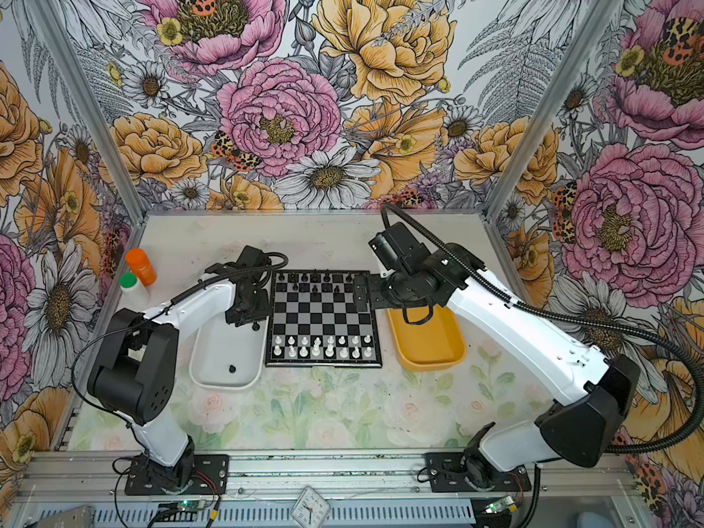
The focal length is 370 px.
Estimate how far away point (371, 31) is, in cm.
87.3
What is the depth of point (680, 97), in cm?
66.2
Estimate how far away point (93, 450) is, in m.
0.786
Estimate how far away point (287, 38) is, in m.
0.875
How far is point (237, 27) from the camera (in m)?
0.861
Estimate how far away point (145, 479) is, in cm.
73.9
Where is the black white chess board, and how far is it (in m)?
(314, 318), 0.972 m
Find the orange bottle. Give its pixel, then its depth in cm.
(140, 263), 100.2 cm
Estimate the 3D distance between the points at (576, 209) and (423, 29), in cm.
57.4
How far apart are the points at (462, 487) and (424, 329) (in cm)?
33.4
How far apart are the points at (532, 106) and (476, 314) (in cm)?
80.0
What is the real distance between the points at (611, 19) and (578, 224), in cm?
45.2
